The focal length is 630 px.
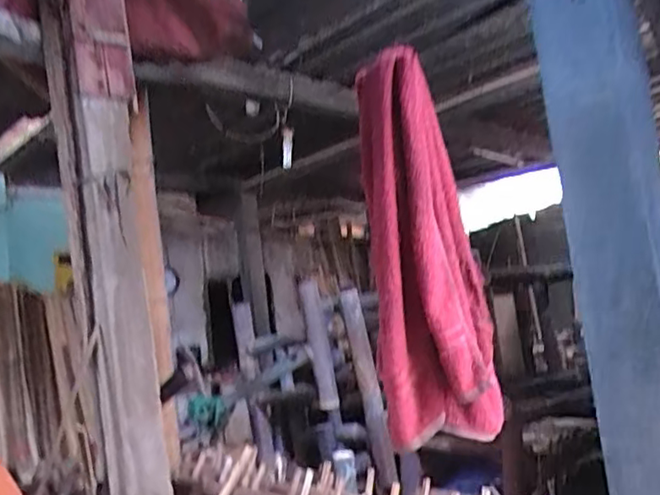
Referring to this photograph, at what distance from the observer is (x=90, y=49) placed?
191.1 cm

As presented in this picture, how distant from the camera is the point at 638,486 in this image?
1.561 metres

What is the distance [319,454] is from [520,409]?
2.758 ft

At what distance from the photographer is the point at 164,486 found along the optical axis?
207.4 centimetres

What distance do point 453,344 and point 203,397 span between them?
220.2cm

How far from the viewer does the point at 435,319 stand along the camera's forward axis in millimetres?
850

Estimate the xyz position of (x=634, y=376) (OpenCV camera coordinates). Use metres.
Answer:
(0.776, 0.329, 1.609)

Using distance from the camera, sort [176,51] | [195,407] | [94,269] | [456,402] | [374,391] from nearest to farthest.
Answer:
1. [456,402]
2. [94,269]
3. [176,51]
4. [374,391]
5. [195,407]

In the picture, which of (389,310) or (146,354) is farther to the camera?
(146,354)

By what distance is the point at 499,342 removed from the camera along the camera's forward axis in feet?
9.366

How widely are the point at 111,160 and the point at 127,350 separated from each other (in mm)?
622

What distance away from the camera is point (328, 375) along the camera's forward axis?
8.645 feet

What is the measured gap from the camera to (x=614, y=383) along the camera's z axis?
163.9 cm

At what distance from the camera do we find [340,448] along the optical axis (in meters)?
2.564

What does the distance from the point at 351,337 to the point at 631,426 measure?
1284mm

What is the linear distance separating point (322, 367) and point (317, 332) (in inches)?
5.70

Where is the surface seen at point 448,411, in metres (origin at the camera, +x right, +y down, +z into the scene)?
(0.154, 0.214, 0.823)

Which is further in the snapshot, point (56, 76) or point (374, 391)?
point (374, 391)

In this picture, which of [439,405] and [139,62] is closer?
[439,405]

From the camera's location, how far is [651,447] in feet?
4.990

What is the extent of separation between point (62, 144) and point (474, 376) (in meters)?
1.710

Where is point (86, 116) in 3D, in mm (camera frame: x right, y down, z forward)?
(-768, -412, 1994)

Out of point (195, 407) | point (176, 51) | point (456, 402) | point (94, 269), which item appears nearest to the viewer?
point (456, 402)
